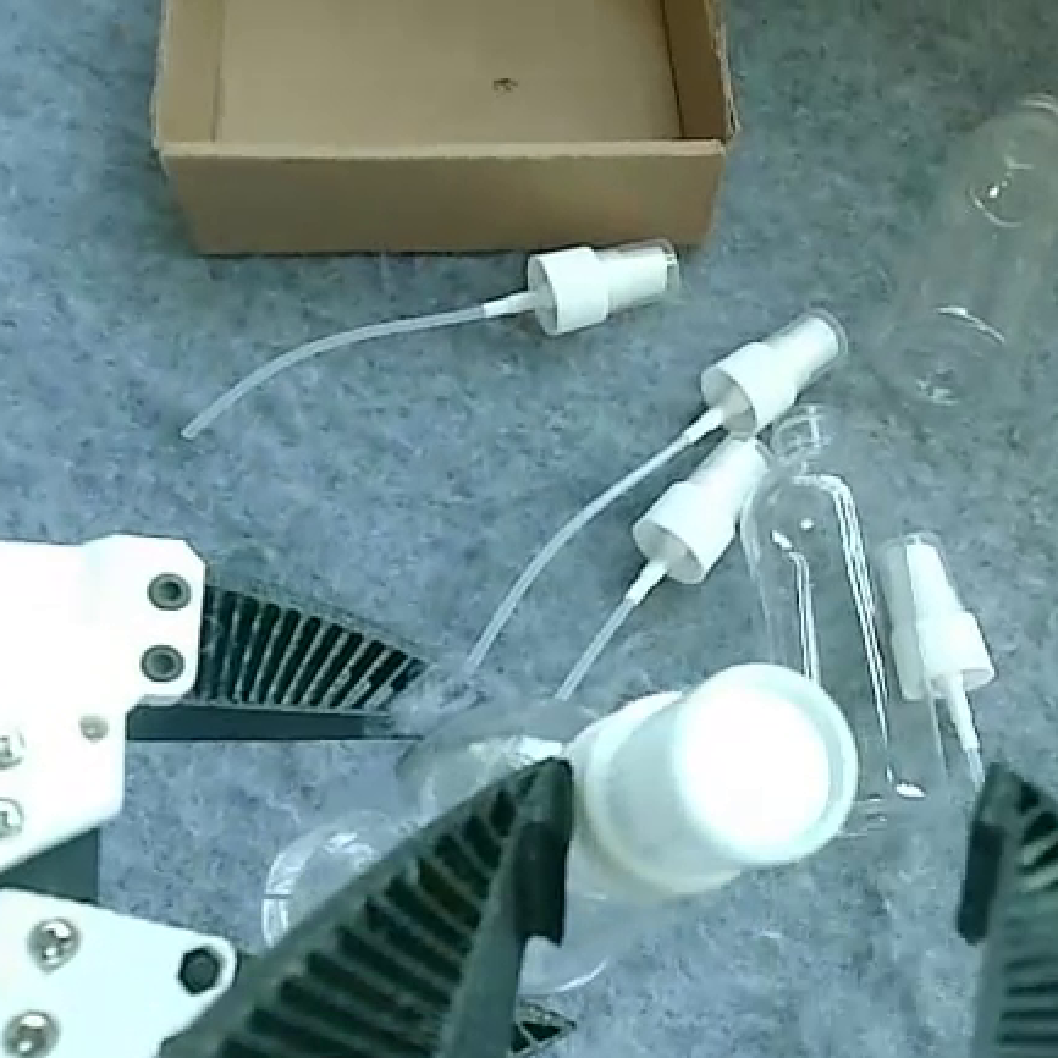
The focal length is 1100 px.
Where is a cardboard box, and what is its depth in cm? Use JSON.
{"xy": [441, 194], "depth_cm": 30.5}
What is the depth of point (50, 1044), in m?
0.123
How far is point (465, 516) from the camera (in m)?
0.296
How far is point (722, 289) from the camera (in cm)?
33.7
